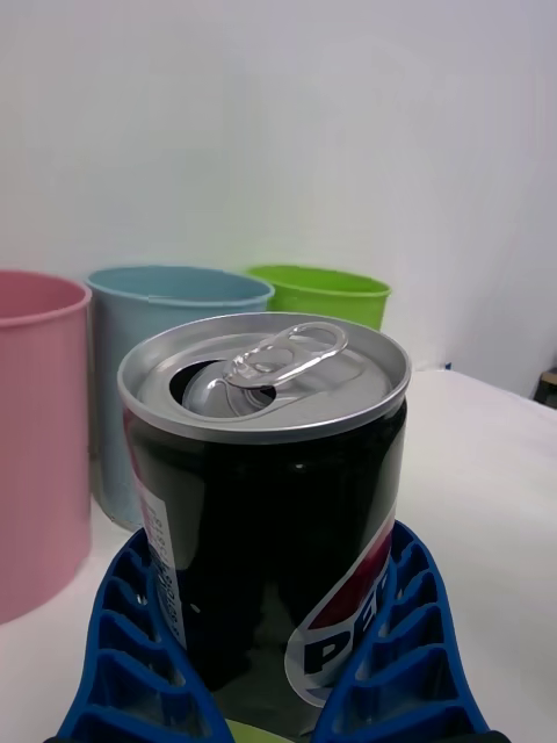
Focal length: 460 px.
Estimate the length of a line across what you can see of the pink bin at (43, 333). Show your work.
True size: about 25.2 cm
Opposite edges: (45, 275), (45, 601)
Size in the image = 601 - 275 = 326 px
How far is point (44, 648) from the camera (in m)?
0.309
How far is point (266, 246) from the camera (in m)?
0.560
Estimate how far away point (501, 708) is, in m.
0.301
